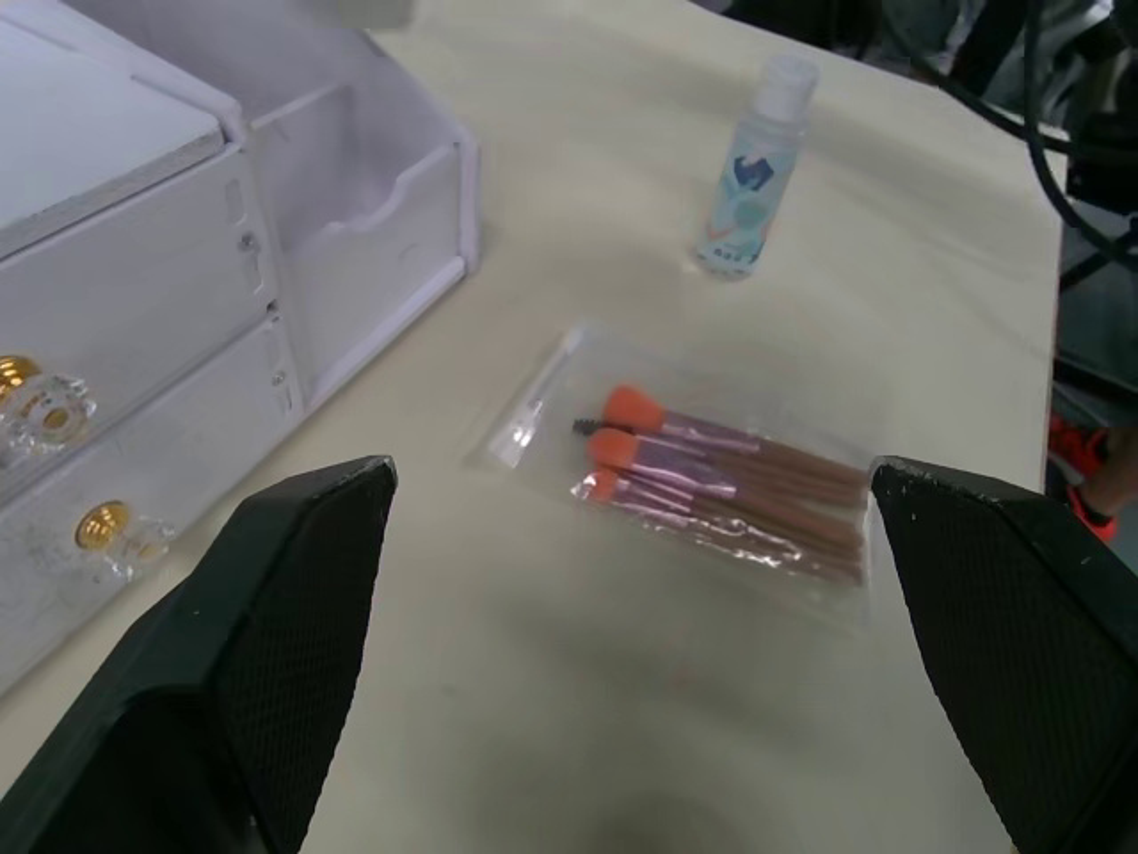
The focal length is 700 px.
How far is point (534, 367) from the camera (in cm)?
30.1
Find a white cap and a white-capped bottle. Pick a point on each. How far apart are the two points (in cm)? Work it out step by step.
White cap: at (788, 80), depth ≈ 29.7 cm
White-capped bottle: at (772, 128), depth ≈ 30.5 cm
Gap in the image plane ≈ 1.8 cm
Depth gap = 30.5 - 29.7 = 0.8 cm
Total distance = √(gap in the image plane² + depth gap²) = √(1.8² + 0.8²) = 2.0 cm
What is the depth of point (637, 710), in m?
0.207
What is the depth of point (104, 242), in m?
0.158
